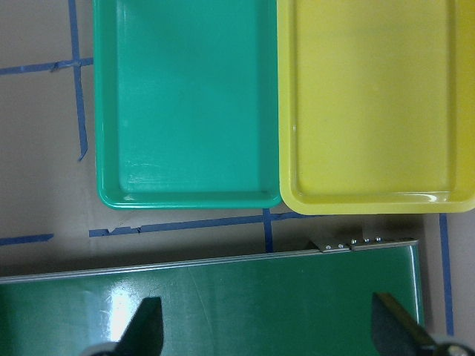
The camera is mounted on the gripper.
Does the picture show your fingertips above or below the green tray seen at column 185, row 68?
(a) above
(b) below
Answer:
(b) below
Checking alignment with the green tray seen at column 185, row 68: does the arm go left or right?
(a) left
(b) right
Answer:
(a) left
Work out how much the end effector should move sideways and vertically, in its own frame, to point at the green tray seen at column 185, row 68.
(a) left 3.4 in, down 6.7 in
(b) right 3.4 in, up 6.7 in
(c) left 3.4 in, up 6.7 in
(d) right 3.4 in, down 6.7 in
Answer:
(c) left 3.4 in, up 6.7 in
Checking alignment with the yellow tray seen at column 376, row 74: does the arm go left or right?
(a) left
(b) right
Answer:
(b) right
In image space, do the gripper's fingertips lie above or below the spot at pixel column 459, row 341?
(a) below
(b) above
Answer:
(b) above
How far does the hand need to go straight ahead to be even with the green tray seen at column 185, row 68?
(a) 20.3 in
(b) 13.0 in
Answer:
(b) 13.0 in
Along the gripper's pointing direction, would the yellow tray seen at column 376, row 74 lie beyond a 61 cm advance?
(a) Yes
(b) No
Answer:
(b) No
